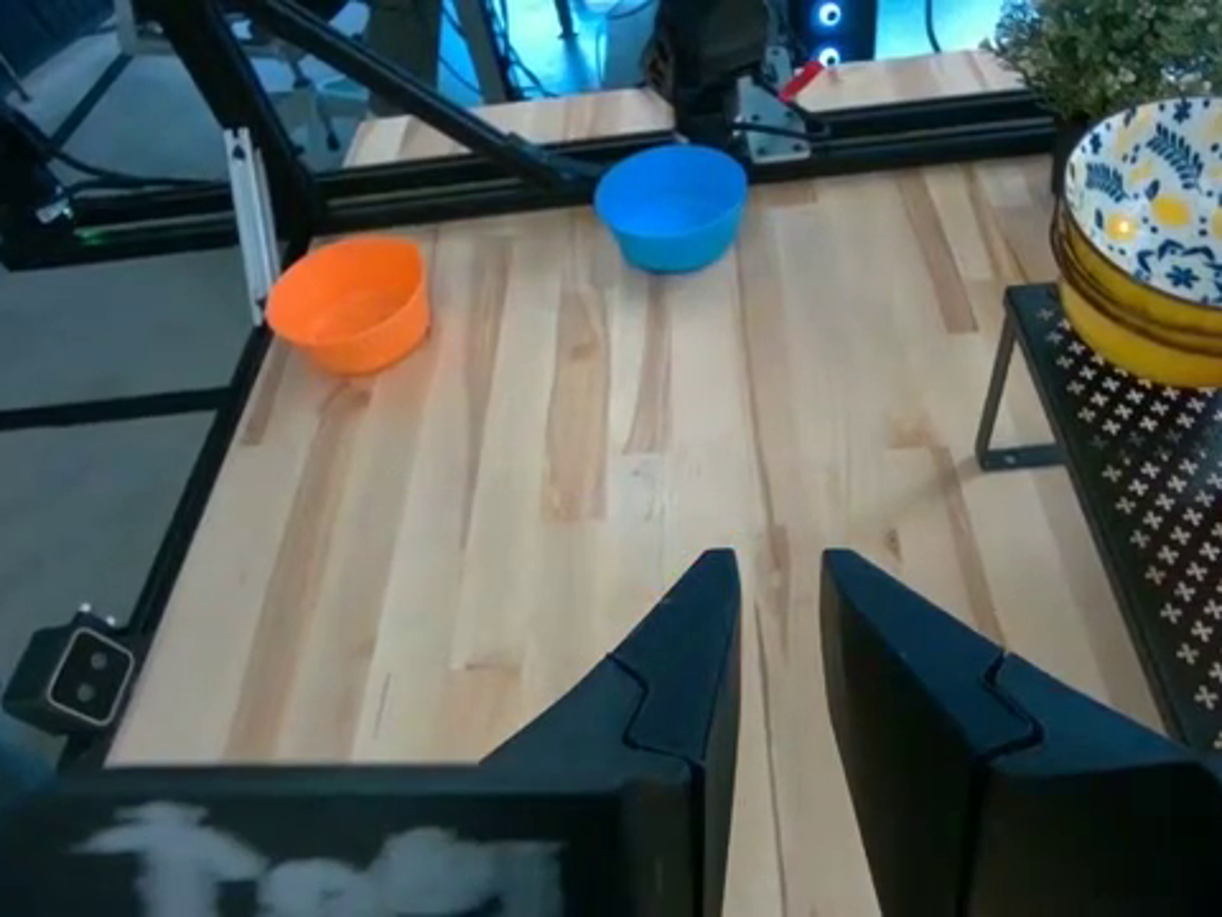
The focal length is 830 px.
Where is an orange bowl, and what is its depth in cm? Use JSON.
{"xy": [347, 309], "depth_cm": 64.4}
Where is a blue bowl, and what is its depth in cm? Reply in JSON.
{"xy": [668, 199], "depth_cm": 68.7}
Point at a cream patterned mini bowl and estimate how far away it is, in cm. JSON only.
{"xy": [1200, 245], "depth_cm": 36.0}
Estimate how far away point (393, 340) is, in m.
0.601
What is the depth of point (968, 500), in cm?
49.9
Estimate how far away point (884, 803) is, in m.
0.081
